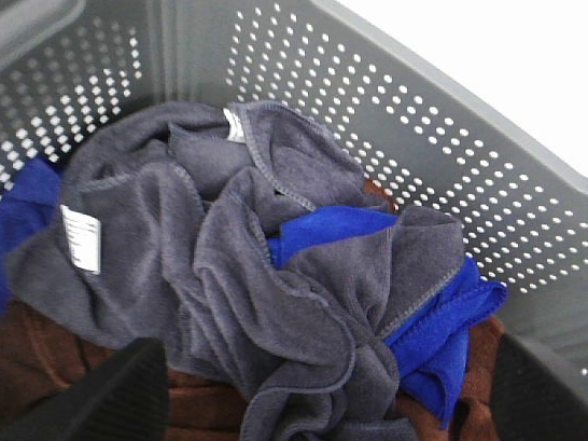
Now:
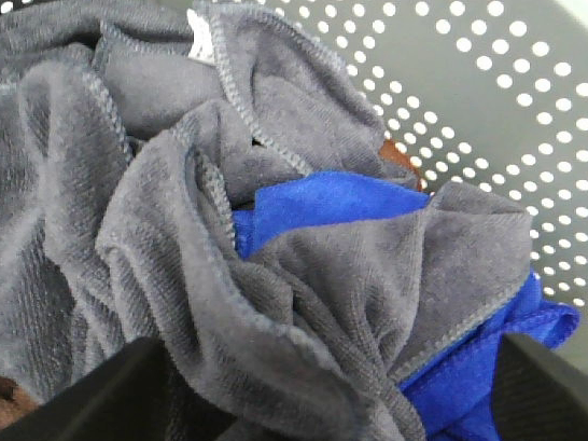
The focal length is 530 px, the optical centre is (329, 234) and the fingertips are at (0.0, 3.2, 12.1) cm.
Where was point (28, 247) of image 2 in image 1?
[152, 273]
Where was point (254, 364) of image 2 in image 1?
[291, 324]
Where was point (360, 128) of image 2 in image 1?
[346, 174]
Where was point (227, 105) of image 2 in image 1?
[256, 169]
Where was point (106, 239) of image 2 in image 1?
[199, 264]
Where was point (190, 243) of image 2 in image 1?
[249, 260]
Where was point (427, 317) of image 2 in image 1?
[397, 296]
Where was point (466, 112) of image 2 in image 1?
[414, 159]
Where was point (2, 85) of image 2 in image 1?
[120, 176]
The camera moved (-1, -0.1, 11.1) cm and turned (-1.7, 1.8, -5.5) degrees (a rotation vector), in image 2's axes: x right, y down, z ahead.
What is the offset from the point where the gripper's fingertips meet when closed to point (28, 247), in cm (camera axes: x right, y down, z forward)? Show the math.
Same point in image 1: (152, 273)
Lens distortion: small
With the camera's turn undone = (152, 273) rotated by (1.7, -1.8, 5.5) degrees = (131, 239)
Parallax in x = 131 - 28 = 103 px
Pixels from centre = 131 - 329 = -198 px
Depth = (focal length * move right - pixels from centre * move ahead) / parallax = (530 * (-1) - (-198) * 11.1) / 103 = (-530 - (-2197.8)) / 103 = 1667.8 / 103 = 16.2 cm
Right of the camera = (x - centre x) * depth / focal length = (28 - 329) * 16.2 / 530 = -9.2 cm
Down from the camera = (y - centre y) * depth / focal length = (247 - 234) * 16.2 / 530 = 0.4 cm
From the fingertips = (right, down, depth) - fingertips = (-9.2, 0.4, 16.2) - (0.0, 3.2, 12.1) = (-9.2, -2.8, 4.1) cm
Would closing now pinch that exact spot? no
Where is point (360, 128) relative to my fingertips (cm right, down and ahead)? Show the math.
Same point in image 1: (346, 174)
Lens distortion: small
With the camera's turn undone = (346, 174) rotated by (1.7, -1.8, 5.5) degrees = (336, 159)
Parallax in y = 159 - 128 = 31 px
Pixels from centre = 159 - 234 = -75 px
Depth = (focal length * move down - pixels from centre * move ahead) / parallax = (530 * (-0.1) - (-75) * 11.1) / 31 = (-53 - (-832.5)) / 31 = 779.5 / 31 = 25.1 cm
Right of the camera = (x - centre x) * depth / focal length = (360 - 329) * 25.1 / 530 = 1.5 cm
Down from the camera = (y - centre y) * depth / focal length = (128 - 234) * 25.1 / 530 = -5.0 cm
From the fingertips = (right, down, depth) - fingertips = (1.5, -5.0, 25.1) - (0.0, 3.2, 12.1) = (1.5, -8.2, 13.0) cm
Would closing now pinch that exact spot? no
